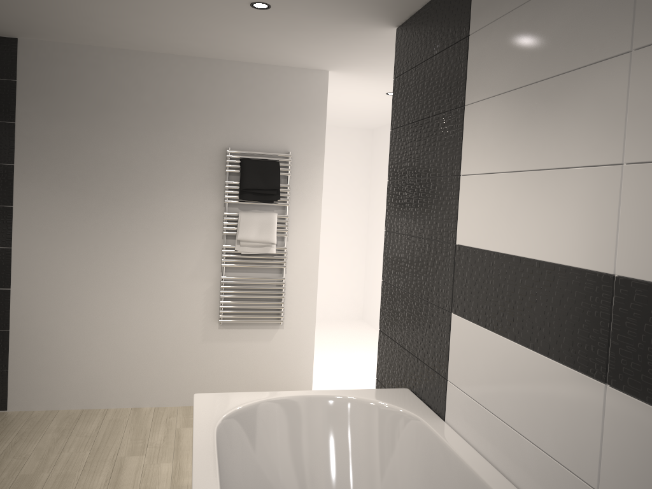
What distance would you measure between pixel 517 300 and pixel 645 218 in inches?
23.2

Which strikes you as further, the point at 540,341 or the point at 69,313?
the point at 69,313

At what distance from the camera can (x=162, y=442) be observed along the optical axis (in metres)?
3.52

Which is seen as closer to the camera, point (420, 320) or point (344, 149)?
point (420, 320)

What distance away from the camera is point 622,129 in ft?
4.65

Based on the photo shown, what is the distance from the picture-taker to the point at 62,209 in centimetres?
387

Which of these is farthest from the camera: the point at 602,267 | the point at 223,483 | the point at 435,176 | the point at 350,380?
the point at 350,380

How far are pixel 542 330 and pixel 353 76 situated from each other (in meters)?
3.09

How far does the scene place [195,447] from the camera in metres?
1.95

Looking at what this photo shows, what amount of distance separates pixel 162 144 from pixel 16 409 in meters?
2.08

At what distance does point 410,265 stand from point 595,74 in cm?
142

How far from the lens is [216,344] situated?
4.15 metres

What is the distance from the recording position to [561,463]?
159 centimetres

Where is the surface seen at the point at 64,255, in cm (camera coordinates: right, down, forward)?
(-180, 20, 389)

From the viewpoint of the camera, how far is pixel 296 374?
4.30m

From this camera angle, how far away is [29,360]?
388cm

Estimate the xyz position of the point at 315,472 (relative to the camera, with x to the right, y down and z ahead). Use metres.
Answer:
(-0.04, 1.06, 2.42)

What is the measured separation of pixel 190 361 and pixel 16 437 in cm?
116

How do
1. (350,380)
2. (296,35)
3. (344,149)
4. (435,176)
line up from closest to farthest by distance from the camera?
(435,176) < (296,35) < (350,380) < (344,149)

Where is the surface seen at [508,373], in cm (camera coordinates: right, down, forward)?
(61, 49, 188)

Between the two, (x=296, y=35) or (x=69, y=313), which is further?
(x=69, y=313)

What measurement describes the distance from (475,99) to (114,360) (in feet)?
10.2

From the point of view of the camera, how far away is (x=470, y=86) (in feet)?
7.30
